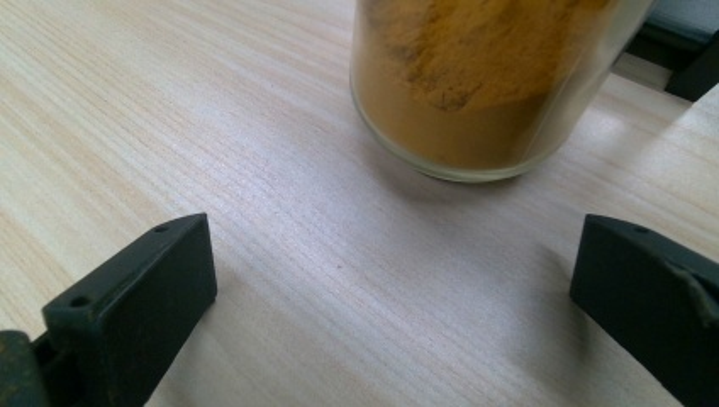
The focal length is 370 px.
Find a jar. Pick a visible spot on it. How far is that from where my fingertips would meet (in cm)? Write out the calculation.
Where the fingertips would meet: at (388, 224), depth ≈ 11.2 cm
Jar: at (480, 72), depth ≈ 9.9 cm
Forward = object depth − fingertip depth = 9.9 − 11.2 = -1.3 cm
Right of the fingertips ≈ 2.4 cm
Down from the fingertips ≈ -4.2 cm
Straight-line distance = √(forward² + right² + down²) = √((-1.3)² + 2.4² + (-4.2)²) = 5.0 cm
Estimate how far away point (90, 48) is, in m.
0.17
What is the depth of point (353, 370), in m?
0.11
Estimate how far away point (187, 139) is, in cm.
14.8
